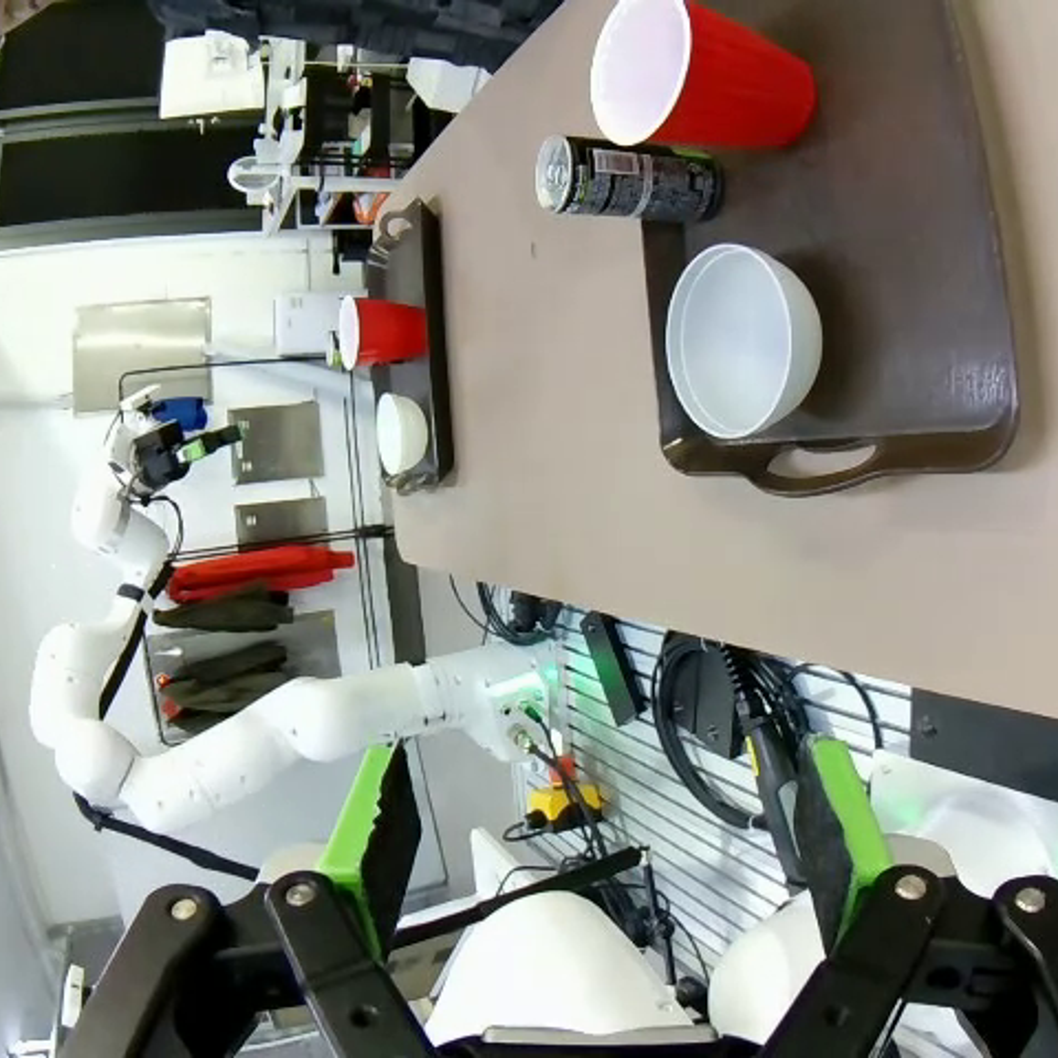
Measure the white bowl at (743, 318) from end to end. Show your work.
Actual size ≈ 11.3 cm
Edge pixels: (743, 247), (743, 437)
Size in pixels = 437 - 247 = 190 px
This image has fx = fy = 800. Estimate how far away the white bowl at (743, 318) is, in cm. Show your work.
Depth = focal length * actual size / size in pixels = 800 * 11.3 / 190 = 47.6 cm
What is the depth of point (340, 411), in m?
4.427
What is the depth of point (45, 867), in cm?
365.0
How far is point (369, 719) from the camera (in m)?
1.077
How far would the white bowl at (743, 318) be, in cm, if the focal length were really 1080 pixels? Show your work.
Depth = focal length * actual size / size in pixels = 1080 * 11.3 / 190 = 64.2 cm
